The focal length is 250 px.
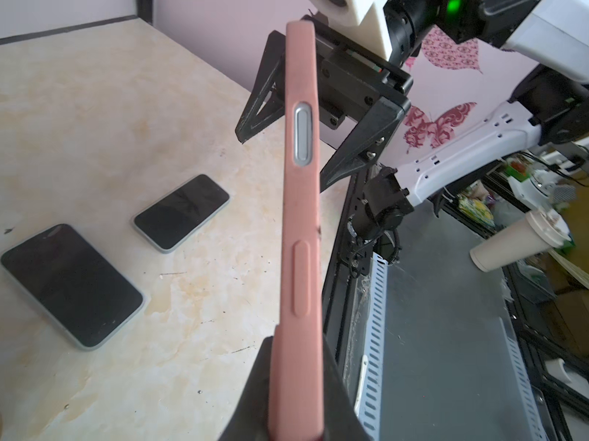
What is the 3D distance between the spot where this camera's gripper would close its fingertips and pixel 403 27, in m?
0.236

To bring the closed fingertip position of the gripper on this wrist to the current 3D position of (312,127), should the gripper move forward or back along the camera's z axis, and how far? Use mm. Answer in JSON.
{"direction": "back", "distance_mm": 20}

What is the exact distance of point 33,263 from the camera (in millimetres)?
282

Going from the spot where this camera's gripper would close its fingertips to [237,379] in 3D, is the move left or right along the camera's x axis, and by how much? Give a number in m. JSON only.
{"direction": "left", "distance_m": 0.070}

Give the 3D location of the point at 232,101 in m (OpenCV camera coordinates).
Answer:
(-0.161, -0.290, 0.628)

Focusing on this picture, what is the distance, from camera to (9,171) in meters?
0.328

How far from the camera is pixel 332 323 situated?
420 mm

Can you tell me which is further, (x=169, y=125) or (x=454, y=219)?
(x=454, y=219)

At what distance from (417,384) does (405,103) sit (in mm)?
440

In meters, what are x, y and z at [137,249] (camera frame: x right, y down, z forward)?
(-0.222, 0.037, 0.348)

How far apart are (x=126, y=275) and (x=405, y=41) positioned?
1.301 ft

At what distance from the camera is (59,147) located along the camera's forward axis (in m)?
0.373

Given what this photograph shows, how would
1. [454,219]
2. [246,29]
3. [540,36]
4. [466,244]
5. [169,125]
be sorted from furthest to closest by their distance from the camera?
[454,219], [466,244], [246,29], [169,125], [540,36]

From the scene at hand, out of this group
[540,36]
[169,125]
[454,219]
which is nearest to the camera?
[540,36]

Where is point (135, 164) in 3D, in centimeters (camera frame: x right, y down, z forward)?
(-27.1, -9.1, 41.4)

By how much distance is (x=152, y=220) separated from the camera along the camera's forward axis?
370 millimetres

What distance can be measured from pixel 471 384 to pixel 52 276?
2.217ft

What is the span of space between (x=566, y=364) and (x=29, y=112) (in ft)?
3.940

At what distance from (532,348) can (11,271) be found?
979mm

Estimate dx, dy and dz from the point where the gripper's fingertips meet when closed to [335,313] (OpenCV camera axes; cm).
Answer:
(7.3, 10.2, 33.6)

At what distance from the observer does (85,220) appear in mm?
338

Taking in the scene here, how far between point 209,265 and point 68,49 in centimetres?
52.2

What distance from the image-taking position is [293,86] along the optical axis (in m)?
0.080

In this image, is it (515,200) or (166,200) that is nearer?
(166,200)

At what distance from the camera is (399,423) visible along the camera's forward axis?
1.243 feet

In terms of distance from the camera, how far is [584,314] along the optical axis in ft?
6.485

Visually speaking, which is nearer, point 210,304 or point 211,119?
point 210,304
